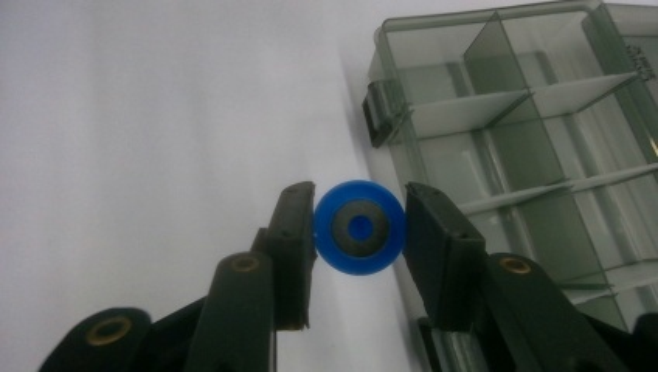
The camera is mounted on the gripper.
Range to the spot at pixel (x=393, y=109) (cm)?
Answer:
15.8 cm.
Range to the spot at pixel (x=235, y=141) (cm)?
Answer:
18.4 cm.
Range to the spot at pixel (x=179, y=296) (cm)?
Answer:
15.9 cm.
